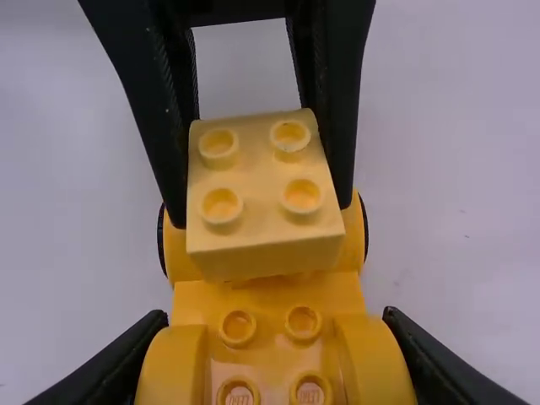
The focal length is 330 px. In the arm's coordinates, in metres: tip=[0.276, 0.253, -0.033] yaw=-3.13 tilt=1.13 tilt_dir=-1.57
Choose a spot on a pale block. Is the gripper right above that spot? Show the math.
Pale block: at (262, 190)
Spot straight below the gripper: (273, 327)
Error right in the picture ≈ -0.003 m
Error up in the picture ≈ 0.017 m
Picture right, in the arm's axes = (cos(yaw), sin(yaw)) = (cos(-3.13), sin(-3.13)) = (-1.000, -0.012)
Picture up, in the arm's axes = (-sin(yaw), cos(yaw)) = (0.012, -1.000)
Move = error right × picture right + error up × picture up = -0.003 × (-1.000, -0.012) + 0.017 × (0.012, -1.000) = (0.003, -0.017) m
Goal = tip + move = (0.276, 0.253) + (0.003, -0.017) = (0.279, 0.236) m
Distance to move = √(0.003² + (-0.017)²) = 0.017 m
Lined up (within 0.02 m)? 0.017 < 0.02, so yes
